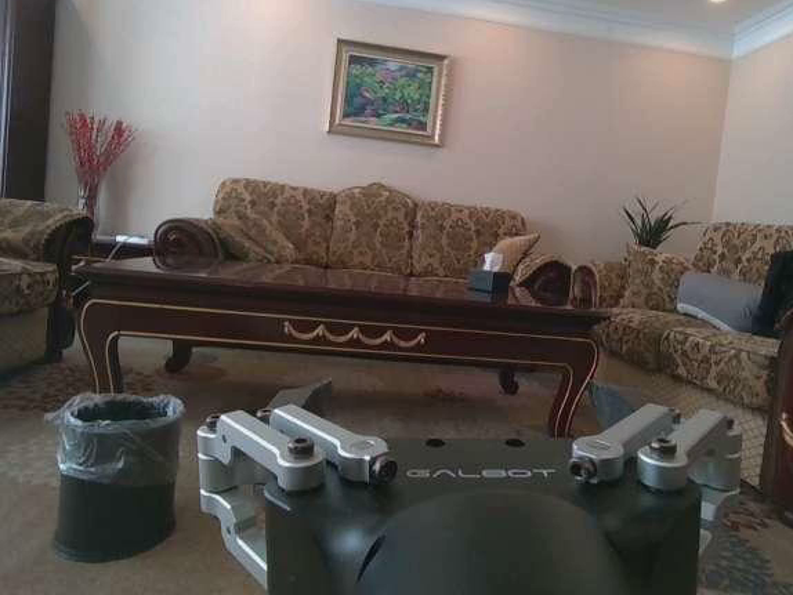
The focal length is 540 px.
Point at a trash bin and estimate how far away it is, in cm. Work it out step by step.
Pixel: (115, 472)
Edges: (116, 559), (122, 395)
Size in the image = sqrt((122 - 116)^2 + (559 - 395)^2) = 164 px
Real size: about 34.7 cm
Distance from the camera = focal length * real size / size in the image = 540 * 34.7 / 164 = 114.3 cm
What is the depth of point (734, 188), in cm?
402.4
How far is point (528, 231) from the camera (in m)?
4.028
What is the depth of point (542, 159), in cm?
401.6
